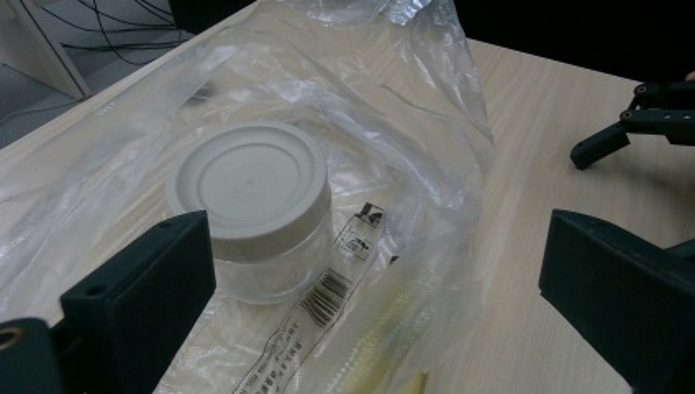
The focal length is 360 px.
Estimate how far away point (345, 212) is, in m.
0.26
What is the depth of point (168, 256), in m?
0.07
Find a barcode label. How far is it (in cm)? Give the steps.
Pixel: (322, 301)
Endpoints: (311, 315), (343, 278)
Apparent size = √((343 - 311)² + (315 - 278)²) = 49 px
Physical size ≈ 3.1 cm
Depth = focal length × physical size / apparent size = 360 × 3.1 / 49 = 22.8 cm
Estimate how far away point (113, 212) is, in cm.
24.6
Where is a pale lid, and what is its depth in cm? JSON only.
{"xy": [249, 176], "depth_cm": 18.1}
